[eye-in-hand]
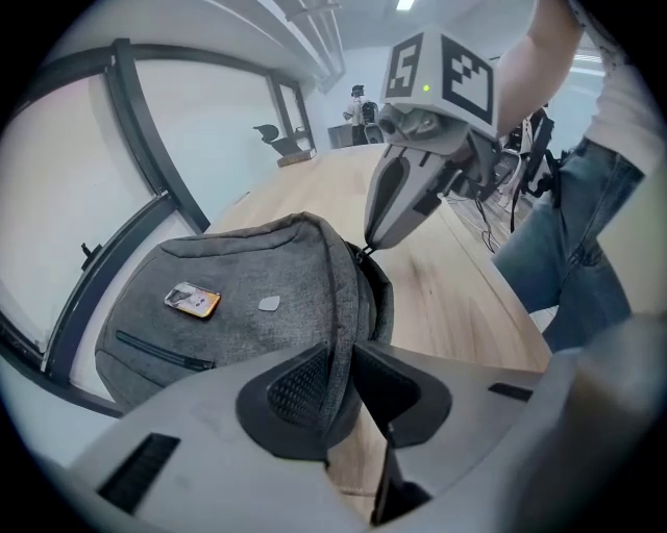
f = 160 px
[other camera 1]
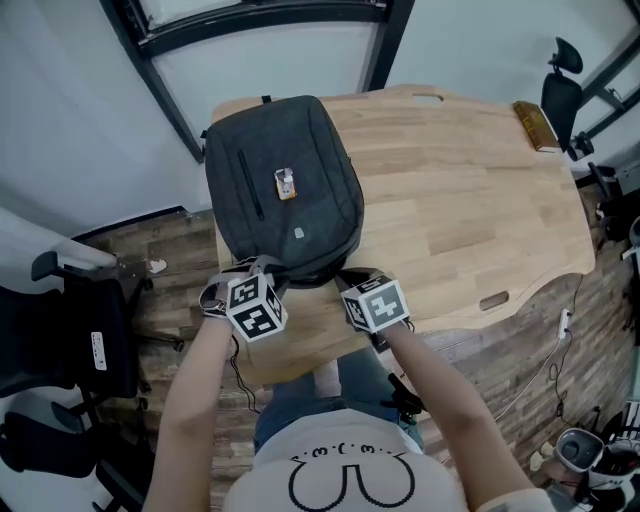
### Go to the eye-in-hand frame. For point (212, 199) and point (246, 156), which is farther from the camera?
My answer is point (246, 156).

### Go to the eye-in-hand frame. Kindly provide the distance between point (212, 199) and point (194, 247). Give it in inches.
That's roughly 29.1 in.

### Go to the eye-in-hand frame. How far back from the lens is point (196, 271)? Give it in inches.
8.0 in, roughly.

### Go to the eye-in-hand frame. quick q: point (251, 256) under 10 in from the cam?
Yes.

